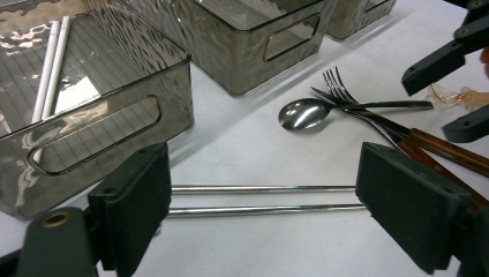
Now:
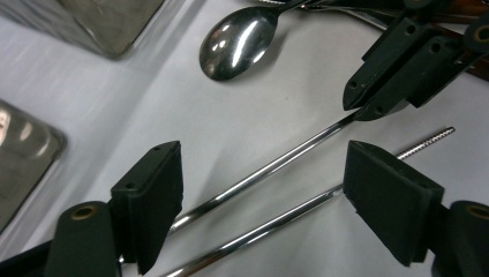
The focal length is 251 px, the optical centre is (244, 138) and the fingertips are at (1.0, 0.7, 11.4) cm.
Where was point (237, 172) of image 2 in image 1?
[277, 177]
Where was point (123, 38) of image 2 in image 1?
[242, 88]
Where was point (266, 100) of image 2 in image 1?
[309, 148]
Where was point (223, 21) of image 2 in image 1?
[298, 100]
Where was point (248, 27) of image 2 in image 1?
[312, 108]
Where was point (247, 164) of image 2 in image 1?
[286, 175]
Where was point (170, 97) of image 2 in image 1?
[256, 126]
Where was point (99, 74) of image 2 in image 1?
[222, 99]
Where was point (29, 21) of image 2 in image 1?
[199, 62]
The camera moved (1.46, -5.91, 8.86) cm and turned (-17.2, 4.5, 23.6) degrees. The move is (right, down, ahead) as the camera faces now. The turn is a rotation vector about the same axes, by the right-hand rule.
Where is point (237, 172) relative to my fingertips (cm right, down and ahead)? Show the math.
Same point in image 1: (277, 177)
Lens distortion: small
With the camera's turn undone = (277, 177) rotated by (17.2, -4.5, -23.6) degrees = (255, 91)
Parallax in y = 91 - 172 = -81 px
Pixels from centre = 91 - 138 = -47 px
Depth = (focal length · move down - pixels from centre · move ahead) / parallax = (251 · (-5.91) - (-47) · 8.86) / (-81) = (-1483.41 - (-416.42)) / (-81) = -1066.99 / (-81) = 13.2 cm
Right of the camera = (x - centre x) · depth / focal length = (237 - 244) · 13.2 / 251 = -0.4 cm
Down from the camera = (y - centre y) · depth / focal length = (172 - 138) · 13.2 / 251 = 1.8 cm
Offset = (right, down, depth) - fingertips = (-0.4, 1.8, 13.2) - (1.0, 0.7, 11.4) = (-1.4, 1.1, 1.8) cm
Between the fingers? maybe
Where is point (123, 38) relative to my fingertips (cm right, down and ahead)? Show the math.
Same point in image 1: (242, 88)
Lens distortion: small
With the camera's turn undone = (242, 88) rotated by (17.2, -4.5, -23.6) degrees = (182, 14)
Parallax in x = 182 - 123 = 59 px
Pixels from centre = 182 - 244 = -62 px
Depth = (focal length · move right - pixels from centre · move ahead) / parallax = (251 · 1.46 - (-62) · 8.86) / 59 = (366.46 - (-549.32)) / 59 = 915.78 / 59 = 15.5 cm
Right of the camera = (x - centre x) · depth / focal length = (123 - 244) · 15.5 / 251 = -7.5 cm
Down from the camera = (y - centre y) · depth / focal length = (38 - 138) · 15.5 / 251 = -6.2 cm
Offset = (right, down, depth) - fingertips = (-7.5, -6.2, 15.5) - (1.0, 0.7, 11.4) = (-8.5, -6.9, 4.1) cm
Between the fingers? no
